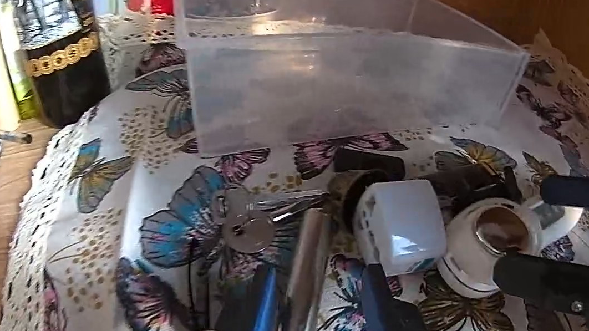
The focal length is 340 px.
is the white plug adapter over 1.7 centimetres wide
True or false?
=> true
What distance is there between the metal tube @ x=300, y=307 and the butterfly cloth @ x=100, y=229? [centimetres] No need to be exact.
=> Roughly 11 centimetres.
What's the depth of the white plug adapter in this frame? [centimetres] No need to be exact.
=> Looks like 14 centimetres.
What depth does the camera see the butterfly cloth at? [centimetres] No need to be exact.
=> Estimated at 14 centimetres.
